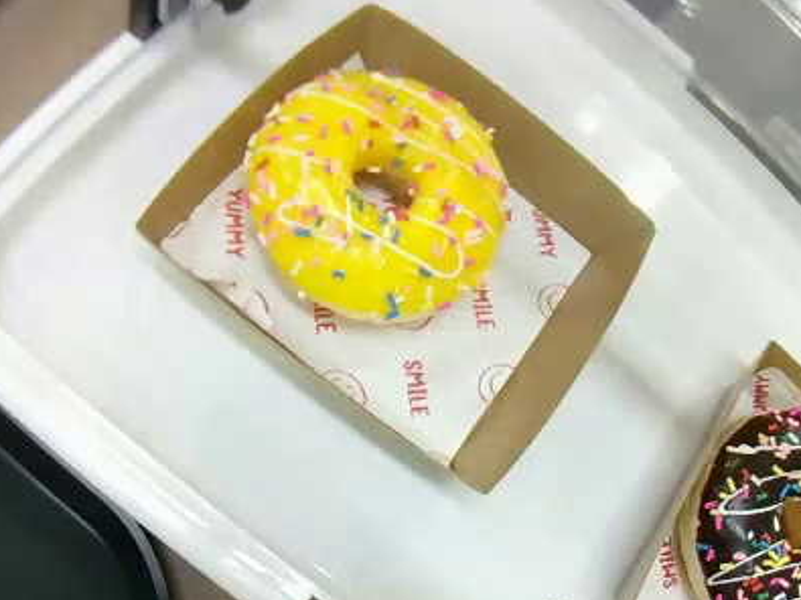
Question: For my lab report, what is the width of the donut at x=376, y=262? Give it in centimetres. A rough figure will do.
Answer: around 9 centimeters

